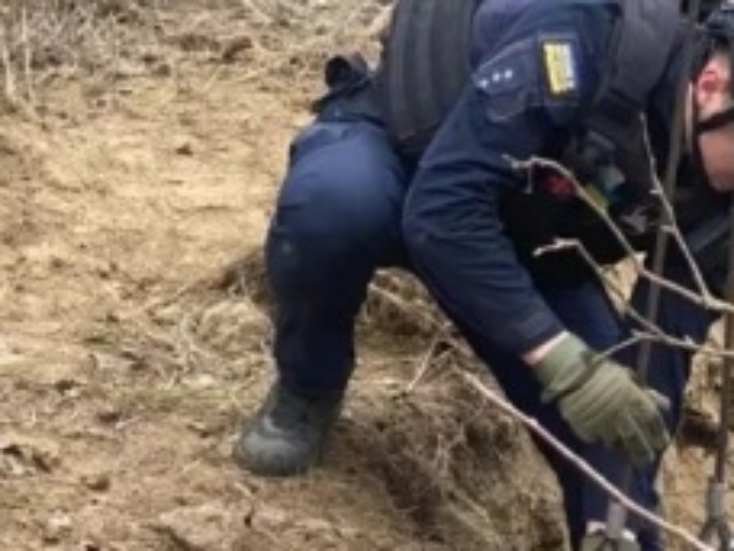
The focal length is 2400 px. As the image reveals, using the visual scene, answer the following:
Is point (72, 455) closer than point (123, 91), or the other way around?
point (72, 455)

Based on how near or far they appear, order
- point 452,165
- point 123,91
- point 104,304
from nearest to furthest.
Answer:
point 452,165 < point 104,304 < point 123,91

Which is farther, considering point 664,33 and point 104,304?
point 104,304

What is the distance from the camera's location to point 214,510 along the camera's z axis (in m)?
4.45

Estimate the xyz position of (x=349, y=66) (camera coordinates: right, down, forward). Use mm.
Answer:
(-34, -411, 4750)

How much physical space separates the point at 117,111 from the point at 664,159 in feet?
8.25

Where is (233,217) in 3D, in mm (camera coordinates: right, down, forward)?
(-322, -139, 5839)

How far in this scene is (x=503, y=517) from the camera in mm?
4963

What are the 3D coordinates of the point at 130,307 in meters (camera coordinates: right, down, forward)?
(-0.53, 0.07, 5.40)

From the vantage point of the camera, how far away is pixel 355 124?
453cm

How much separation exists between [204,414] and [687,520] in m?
1.14

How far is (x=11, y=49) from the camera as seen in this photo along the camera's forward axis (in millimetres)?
6417

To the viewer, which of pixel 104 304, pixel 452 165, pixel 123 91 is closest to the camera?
pixel 452 165

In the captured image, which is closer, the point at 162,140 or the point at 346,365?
the point at 346,365

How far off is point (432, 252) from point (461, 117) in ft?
0.77

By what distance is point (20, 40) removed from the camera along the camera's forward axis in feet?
21.1

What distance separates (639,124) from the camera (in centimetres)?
406

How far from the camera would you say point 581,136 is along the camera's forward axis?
4094 millimetres

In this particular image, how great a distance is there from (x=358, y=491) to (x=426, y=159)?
2.85ft

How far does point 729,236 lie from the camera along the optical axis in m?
4.07

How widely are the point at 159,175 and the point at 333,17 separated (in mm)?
1170

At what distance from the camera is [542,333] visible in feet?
13.3

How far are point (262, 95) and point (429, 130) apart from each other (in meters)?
2.20
